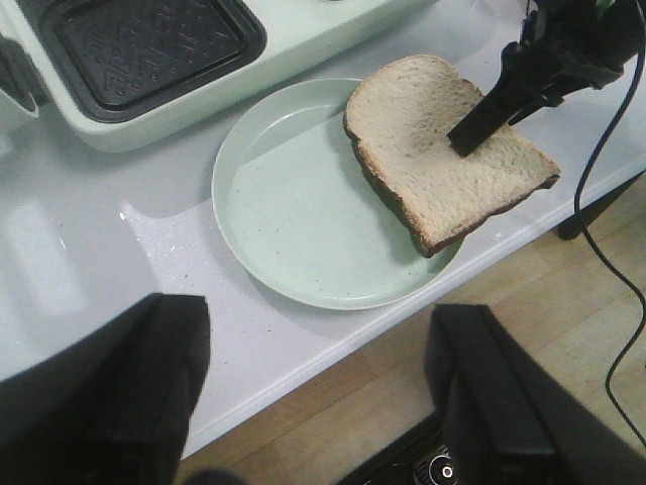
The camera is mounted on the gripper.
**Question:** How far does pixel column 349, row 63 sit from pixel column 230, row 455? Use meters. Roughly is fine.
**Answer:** 0.86 m

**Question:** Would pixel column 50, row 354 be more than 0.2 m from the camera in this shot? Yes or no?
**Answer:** Yes

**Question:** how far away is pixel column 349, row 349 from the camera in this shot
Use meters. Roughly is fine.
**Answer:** 0.32 m

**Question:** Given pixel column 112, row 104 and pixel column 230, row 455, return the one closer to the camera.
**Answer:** Pixel column 112, row 104

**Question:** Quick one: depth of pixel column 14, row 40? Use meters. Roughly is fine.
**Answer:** 0.32 m

